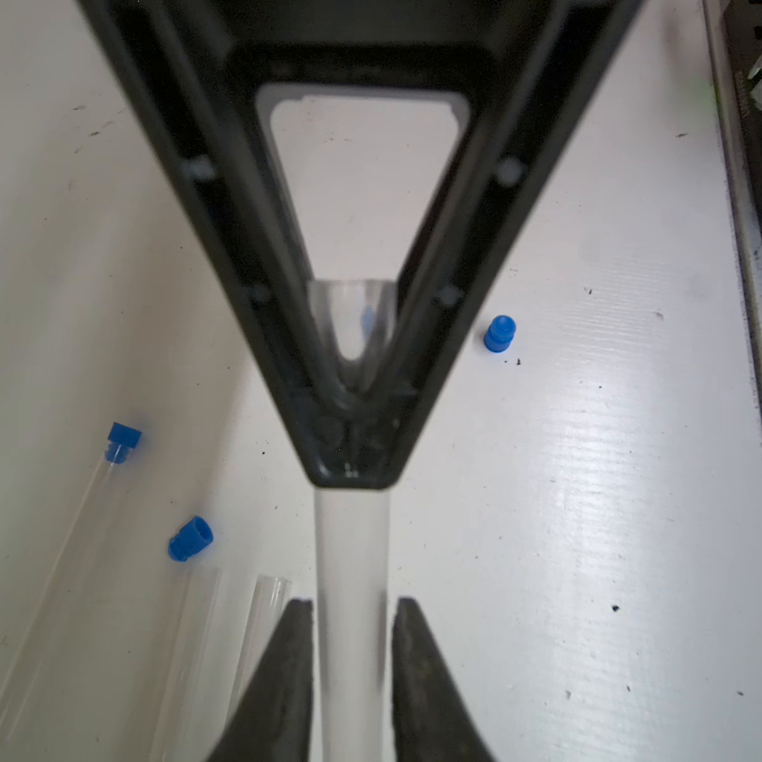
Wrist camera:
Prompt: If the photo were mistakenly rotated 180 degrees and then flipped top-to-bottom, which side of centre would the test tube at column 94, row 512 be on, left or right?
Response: right

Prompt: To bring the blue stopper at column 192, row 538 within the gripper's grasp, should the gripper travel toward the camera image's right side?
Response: no

